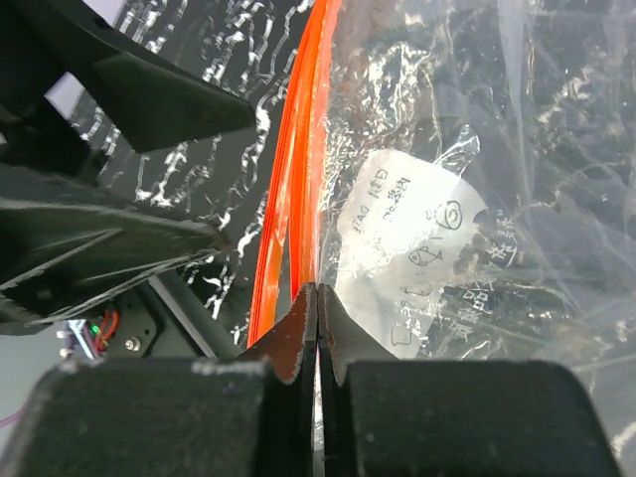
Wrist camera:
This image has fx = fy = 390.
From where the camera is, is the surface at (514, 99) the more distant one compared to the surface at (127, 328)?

no

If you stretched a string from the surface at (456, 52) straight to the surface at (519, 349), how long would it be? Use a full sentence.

The straight-line distance between the surface at (456, 52) and the surface at (519, 349) is 209 mm.

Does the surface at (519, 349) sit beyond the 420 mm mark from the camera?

no

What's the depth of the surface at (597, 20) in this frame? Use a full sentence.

The estimated depth of the surface at (597, 20) from the camera is 237 mm.

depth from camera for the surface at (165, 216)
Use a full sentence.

The depth of the surface at (165, 216) is 140 mm.

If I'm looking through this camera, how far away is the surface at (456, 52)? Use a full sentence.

Relative to the camera, the surface at (456, 52) sits at a depth of 279 mm.

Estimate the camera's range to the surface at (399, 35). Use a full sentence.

The z-distance from the camera to the surface at (399, 35) is 302 mm.

